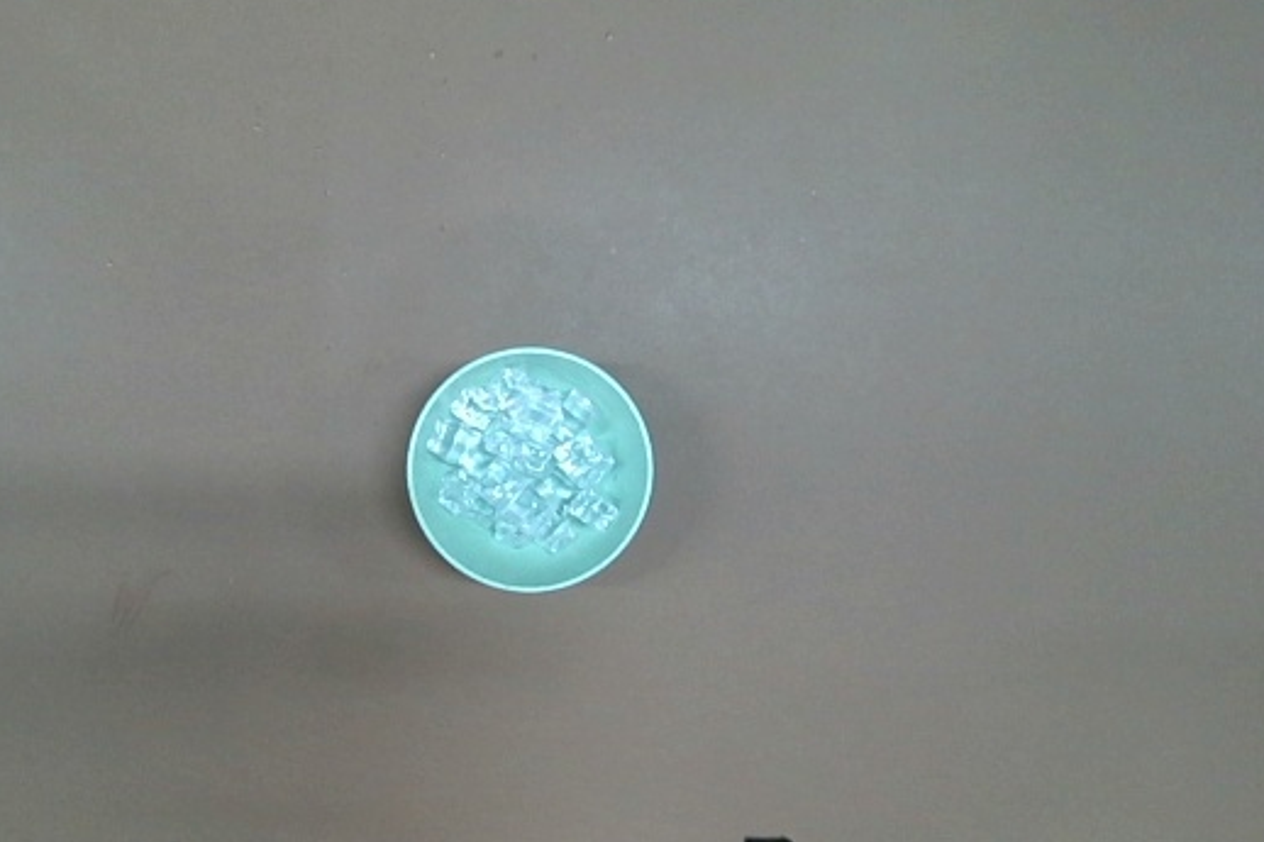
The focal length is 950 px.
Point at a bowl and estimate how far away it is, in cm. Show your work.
Pixel: (513, 569)
Opposite edges: (408, 469), (652, 469)
Size in pixels = 652 − 408 = 244 px
Actual size ≈ 13.6 cm
Distance from the camera = focal length × actual size ÷ size in pixels = 950 × 13.6 ÷ 244 = 53.0 cm
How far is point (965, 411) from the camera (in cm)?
56.6
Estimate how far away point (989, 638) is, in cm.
58.9
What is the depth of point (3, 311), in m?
0.55
